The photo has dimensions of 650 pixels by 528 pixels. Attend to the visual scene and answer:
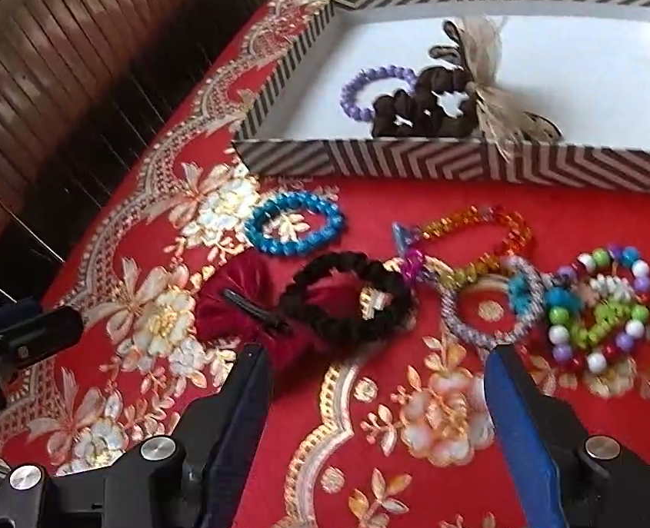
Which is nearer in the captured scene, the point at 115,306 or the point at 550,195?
the point at 550,195

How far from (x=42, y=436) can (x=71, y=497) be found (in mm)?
298

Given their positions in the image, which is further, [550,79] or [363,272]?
[550,79]

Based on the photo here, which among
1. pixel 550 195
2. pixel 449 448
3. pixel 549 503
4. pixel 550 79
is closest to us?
pixel 549 503

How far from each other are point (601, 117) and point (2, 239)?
58.1 centimetres

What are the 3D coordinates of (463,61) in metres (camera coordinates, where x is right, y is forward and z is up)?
(0.091, 0.287, 0.135)

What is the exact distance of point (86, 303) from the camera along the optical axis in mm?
359

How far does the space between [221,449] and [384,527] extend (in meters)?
0.152

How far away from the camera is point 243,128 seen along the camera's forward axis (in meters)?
0.349

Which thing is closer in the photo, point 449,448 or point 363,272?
point 449,448

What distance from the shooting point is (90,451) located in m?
0.277

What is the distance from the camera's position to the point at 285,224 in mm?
326

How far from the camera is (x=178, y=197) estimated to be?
0.389 m

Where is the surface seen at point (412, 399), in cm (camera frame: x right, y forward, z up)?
(4.3, 22.9, -6.8)

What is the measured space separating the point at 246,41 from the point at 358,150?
32.4 cm

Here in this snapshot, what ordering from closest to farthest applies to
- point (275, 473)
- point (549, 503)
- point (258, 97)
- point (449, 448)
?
point (549, 503)
point (449, 448)
point (275, 473)
point (258, 97)

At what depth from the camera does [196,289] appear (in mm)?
323

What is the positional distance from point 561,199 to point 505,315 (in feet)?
0.280

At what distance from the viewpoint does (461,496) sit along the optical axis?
193 mm

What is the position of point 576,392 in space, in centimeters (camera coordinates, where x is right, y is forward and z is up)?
(11.9, 19.9, -6.4)

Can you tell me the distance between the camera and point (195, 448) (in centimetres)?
8.2

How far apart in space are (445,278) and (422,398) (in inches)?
2.70

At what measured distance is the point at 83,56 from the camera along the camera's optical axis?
0.486 m
